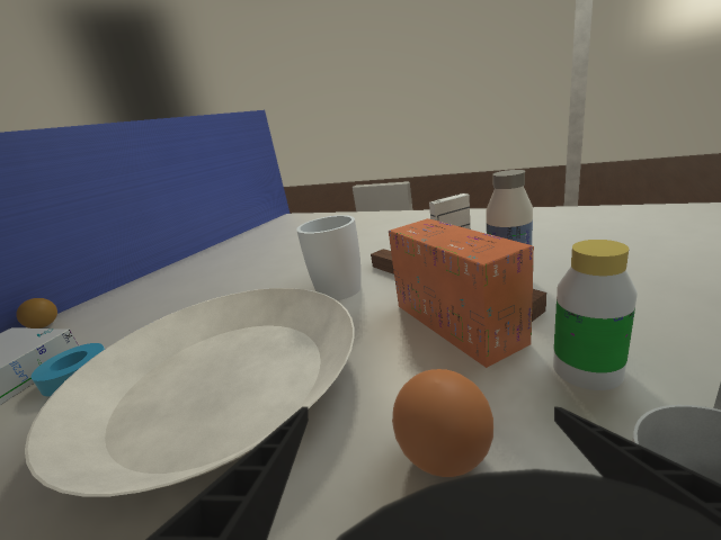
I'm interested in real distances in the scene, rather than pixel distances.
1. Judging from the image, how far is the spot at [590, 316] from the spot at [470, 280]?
7.8 centimetres
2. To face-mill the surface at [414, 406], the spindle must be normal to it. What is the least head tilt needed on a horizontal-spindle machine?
51 degrees
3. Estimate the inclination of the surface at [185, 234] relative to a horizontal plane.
90 degrees
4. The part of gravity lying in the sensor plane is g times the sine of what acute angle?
68 degrees
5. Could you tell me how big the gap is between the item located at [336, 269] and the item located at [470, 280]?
6.2 centimetres
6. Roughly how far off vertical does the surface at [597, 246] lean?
90 degrees
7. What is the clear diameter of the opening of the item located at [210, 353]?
24.7 centimetres
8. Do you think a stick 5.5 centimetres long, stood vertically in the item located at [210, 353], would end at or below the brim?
no
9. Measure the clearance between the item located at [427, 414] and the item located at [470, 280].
5.9 centimetres
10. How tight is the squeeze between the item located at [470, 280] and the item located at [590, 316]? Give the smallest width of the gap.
2.2 centimetres
